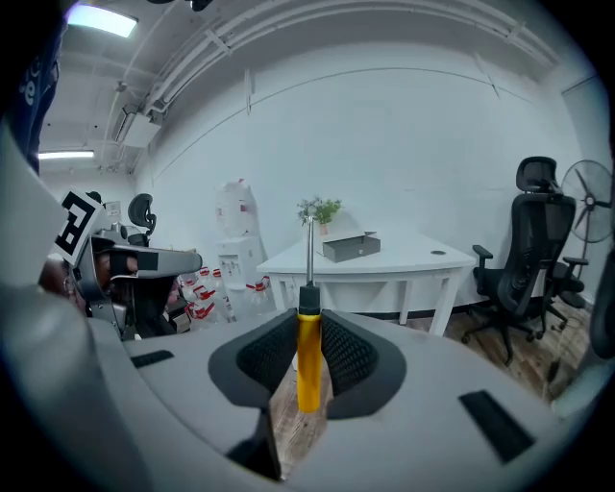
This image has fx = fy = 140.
> Along the viewing direction, how far away is pixel (237, 312), in mm? Roughly is fine. Number only.
1216
> Find the depth of the screwdriver @ (307, 360). Give it in mm. Roughly is fine. Number only.
99
> The white table @ (413, 261) — depth, in mm? Roughly is fine. Number only.
474
> pixel (246, 292) further than 800mm from cam
Yes.
